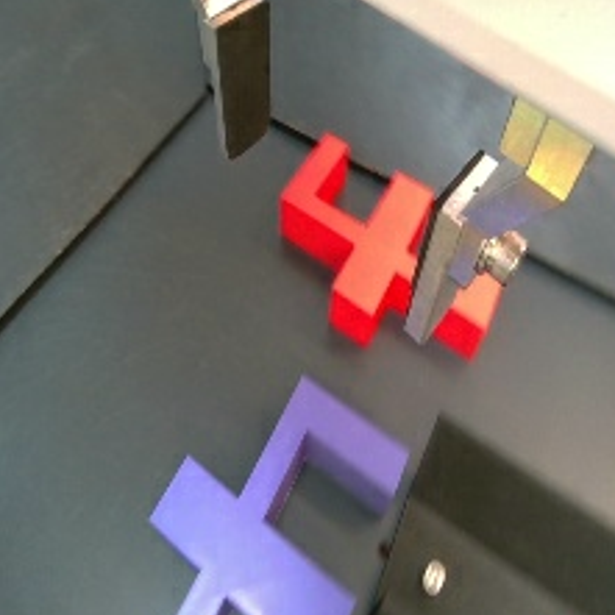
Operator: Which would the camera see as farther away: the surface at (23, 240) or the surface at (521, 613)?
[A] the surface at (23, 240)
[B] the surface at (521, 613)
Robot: [A]
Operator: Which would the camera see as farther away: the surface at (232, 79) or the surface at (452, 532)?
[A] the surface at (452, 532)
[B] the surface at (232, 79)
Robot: [A]
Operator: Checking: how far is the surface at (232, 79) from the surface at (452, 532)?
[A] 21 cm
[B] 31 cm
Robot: [A]
